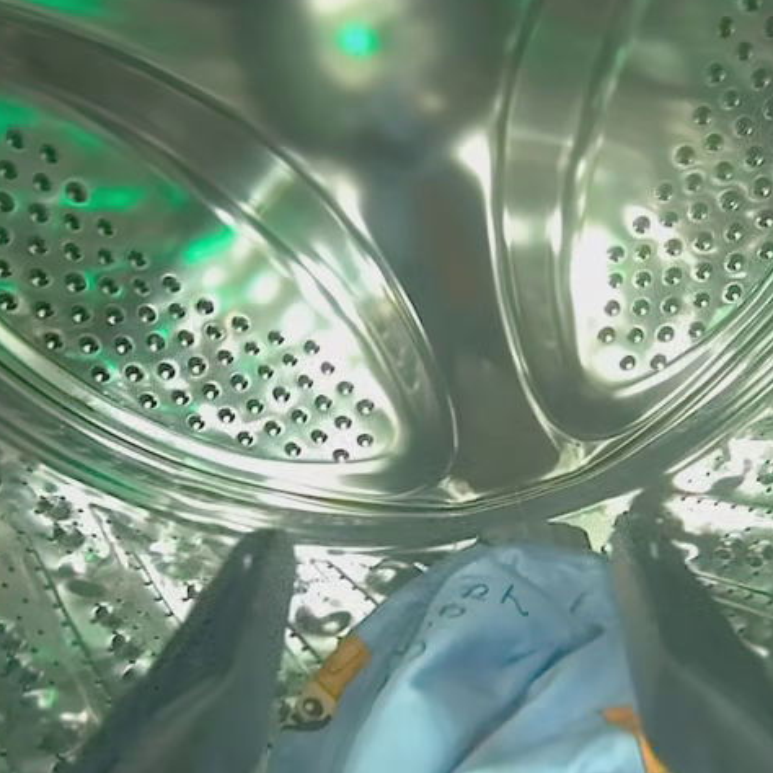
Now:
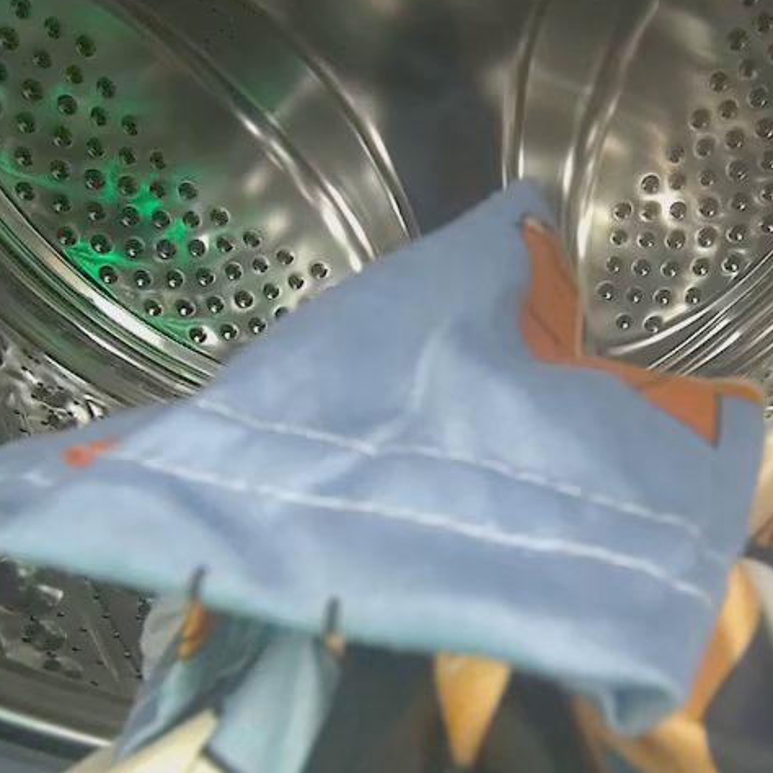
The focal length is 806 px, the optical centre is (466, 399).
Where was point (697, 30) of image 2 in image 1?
[675, 61]
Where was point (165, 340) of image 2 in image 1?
[163, 430]
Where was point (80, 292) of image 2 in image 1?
[73, 394]
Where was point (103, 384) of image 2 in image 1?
[105, 483]
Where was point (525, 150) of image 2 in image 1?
[510, 212]
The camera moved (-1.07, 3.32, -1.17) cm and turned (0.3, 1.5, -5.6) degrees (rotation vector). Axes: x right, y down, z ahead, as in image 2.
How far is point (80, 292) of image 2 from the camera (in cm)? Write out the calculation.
Match in image 1: (73, 394)
Lens distortion: small
Corrected for the turn = (73, 394) rotated by (-0.3, -1.5, 5.6) degrees = (49, 358)
Parallax in y = 358 - 292 = 66 px
Pixels from centre = 358 - 399 = -41 px
Depth = (focal length * move down - pixels from centre * move ahead) / parallax = (806 * 3.32 - (-41) * (-1.17)) / 66 = (2675.92 - 47.97) / 66 = 2627.95 / 66 = 39.8 cm
